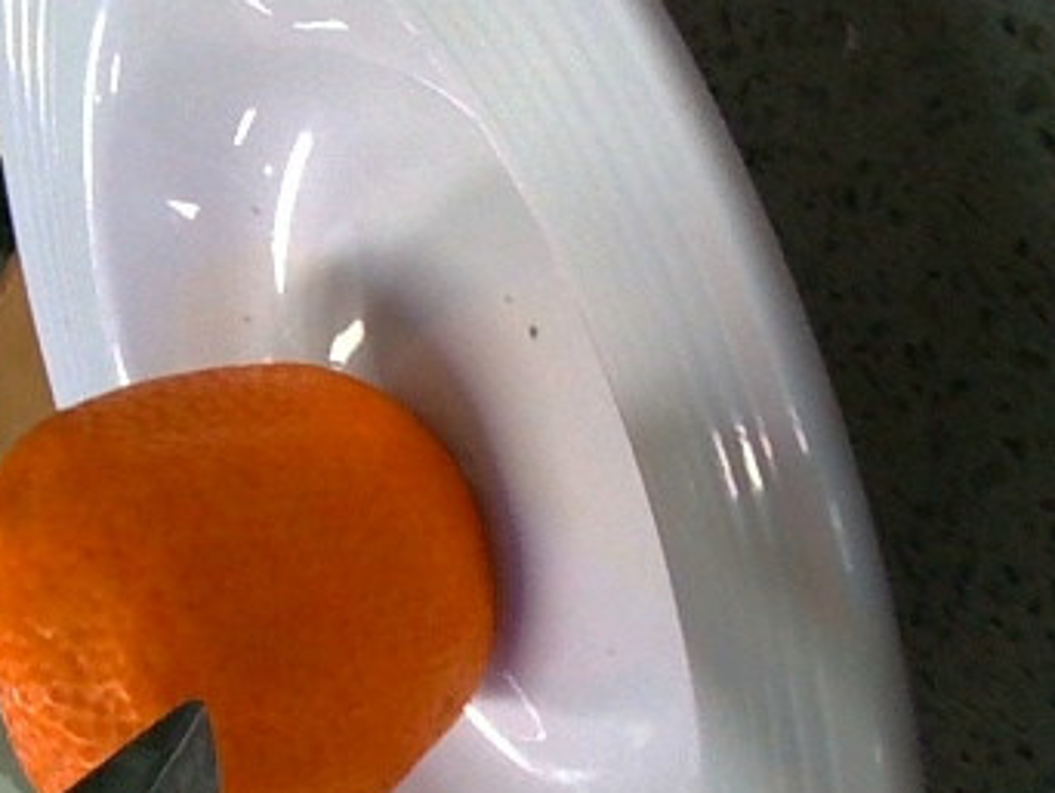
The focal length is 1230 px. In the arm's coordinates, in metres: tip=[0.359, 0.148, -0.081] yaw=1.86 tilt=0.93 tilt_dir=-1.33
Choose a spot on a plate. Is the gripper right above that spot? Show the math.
Plate: at (343, 84)
Where the gripper would land: (730, 713)
Gap right in the image ≈ -0.093 m
Gap up in the image ≈ 0.035 m
Image right, in the arm's axes = (cos(yaw), sin(yaw)) = (cos(1.86), sin(1.86)) = (-0.285, 0.958)
Image up, in the arm's axes = (-sin(yaw), cos(yaw)) = (-0.958, -0.285)
Move = gap right · image right + gap up · image up = -0.093 · (-0.285, 0.958) + 0.035 · (-0.958, -0.285) = (-0.007, -0.099) m
Goal = tip + move = (0.359, 0.148) + (-0.007, -0.099) = (0.352, 0.049) m
Length of the move = √((-0.007)² + (-0.099)²) = 0.099 m
Lined up (within 0.02 m)? 0.099 ≥ 0.02, so no
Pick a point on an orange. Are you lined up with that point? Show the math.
Orange: at (248, 541)
Where the gripper would land: (730, 713)
Gap right in the image ≈ -0.072 m
Gap up in the image ≈ -0.015 m, after correcting for the viewing angle (in raw pixels, the point is above the landing spot)
Image right, in the arm's axes = (cos(yaw), sin(yaw)) = (cos(1.86), sin(1.86)) = (-0.285, 0.958)
Image up, in the arm's axes = (-sin(yaw), cos(yaw)) = (-0.958, -0.285)
Move = gap right · image right + gap up · image up = -0.072 · (-0.285, 0.958) + (-0.015) · (-0.958, -0.285) = (0.035, -0.065) m
Goal = tip + move = (0.359, 0.148) + (0.035, -0.065) = (0.394, 0.083) m
Length of the move = √(0.035² + (-0.065)²) = 0.074 m
Lined up (within 0.02 m)? 0.074 ≥ 0.02, so no
